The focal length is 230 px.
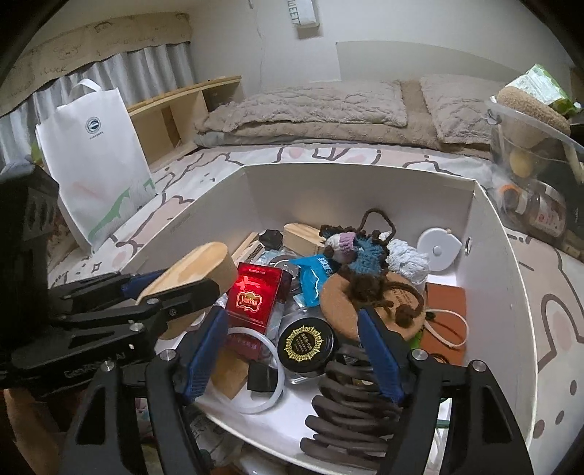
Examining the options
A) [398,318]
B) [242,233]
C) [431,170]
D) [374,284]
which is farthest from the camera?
[431,170]

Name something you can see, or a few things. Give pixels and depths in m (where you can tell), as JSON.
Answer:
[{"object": "gold seal", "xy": [304, 342], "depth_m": 0.164}, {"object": "white tape measure", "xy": [440, 246], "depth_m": 0.225}, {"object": "cork coaster", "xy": [338, 306], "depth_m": 0.175}, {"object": "ring", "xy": [256, 368]}, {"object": "red cigarette pack", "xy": [253, 295], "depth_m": 0.205}, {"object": "white paper bag", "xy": [95, 153]}]

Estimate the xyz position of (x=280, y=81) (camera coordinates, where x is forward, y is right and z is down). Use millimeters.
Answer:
(941, -72, -893)

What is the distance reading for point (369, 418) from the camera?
0.098m

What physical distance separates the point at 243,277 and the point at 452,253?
0.238 meters

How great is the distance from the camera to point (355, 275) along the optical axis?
0.169m

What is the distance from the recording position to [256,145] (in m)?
0.757

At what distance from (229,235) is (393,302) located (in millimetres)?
224

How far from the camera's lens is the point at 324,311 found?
0.572ft

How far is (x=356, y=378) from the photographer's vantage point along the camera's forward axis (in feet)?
0.408

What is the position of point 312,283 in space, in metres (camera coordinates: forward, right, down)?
(0.212, 0.017, 0.030)

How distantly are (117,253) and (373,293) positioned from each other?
0.500 meters

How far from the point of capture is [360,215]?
0.272 m

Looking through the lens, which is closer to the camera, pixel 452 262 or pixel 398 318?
pixel 398 318

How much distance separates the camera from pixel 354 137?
2.025 ft

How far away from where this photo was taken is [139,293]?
138 mm

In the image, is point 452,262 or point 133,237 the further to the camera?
point 133,237

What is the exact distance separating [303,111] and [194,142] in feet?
1.717
